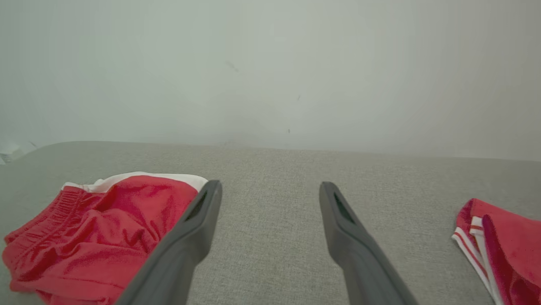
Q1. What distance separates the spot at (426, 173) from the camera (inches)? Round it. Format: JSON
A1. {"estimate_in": 13}

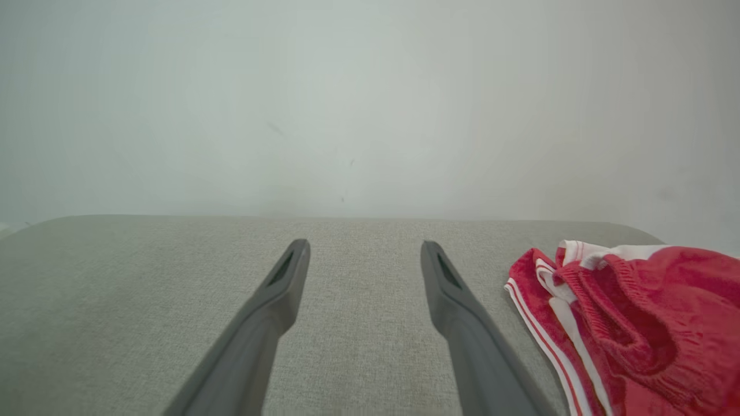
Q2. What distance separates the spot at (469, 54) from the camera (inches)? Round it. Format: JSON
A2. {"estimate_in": 20}

